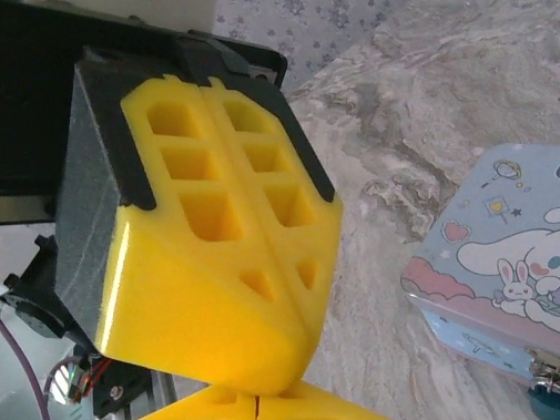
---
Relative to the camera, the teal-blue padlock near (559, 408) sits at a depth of 23 centimeters.
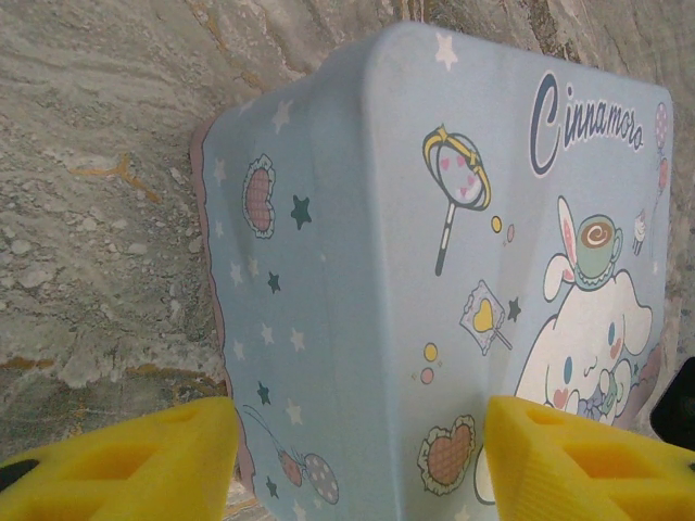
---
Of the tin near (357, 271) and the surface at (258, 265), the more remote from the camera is the surface at (258, 265).
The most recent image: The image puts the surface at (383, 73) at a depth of 7 centimeters.
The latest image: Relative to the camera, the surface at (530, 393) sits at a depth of 11 centimeters.
